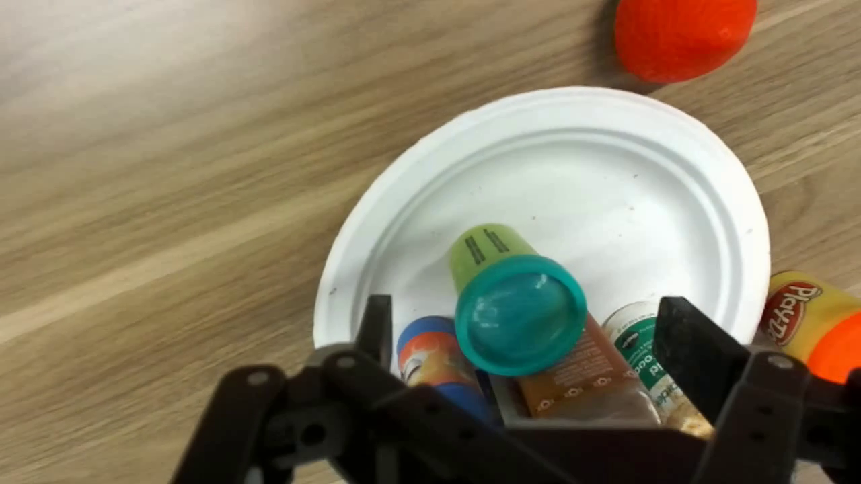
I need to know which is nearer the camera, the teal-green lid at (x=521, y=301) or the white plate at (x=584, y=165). the teal-green lid
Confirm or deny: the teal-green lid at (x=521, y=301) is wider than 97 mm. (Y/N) N
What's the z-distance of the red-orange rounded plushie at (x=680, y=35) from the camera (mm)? 163 mm
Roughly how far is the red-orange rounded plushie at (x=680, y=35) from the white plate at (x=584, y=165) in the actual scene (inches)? 2.7 in
